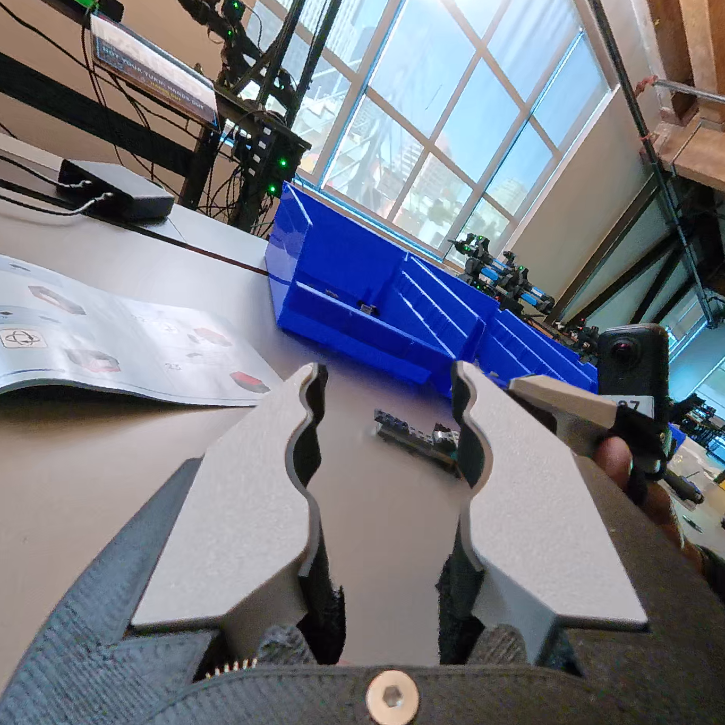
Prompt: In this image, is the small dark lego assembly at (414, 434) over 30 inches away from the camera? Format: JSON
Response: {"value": false}

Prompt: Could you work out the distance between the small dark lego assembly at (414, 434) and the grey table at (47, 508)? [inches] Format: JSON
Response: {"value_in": 9.7}

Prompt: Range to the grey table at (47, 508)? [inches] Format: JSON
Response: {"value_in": 6.6}

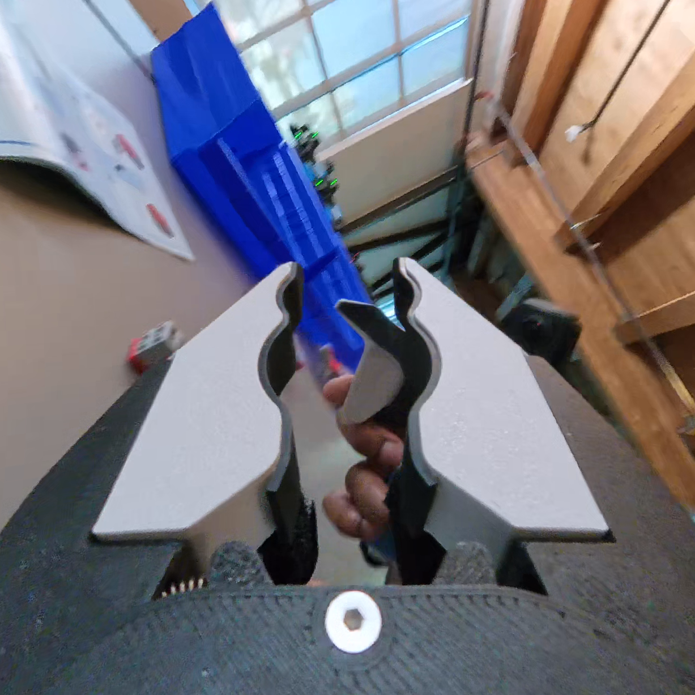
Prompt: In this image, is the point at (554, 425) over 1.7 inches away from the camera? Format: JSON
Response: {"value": true}

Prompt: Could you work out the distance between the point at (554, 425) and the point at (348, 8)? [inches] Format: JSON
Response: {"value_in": 159.6}

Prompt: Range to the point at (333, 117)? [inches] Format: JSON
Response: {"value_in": 168.4}

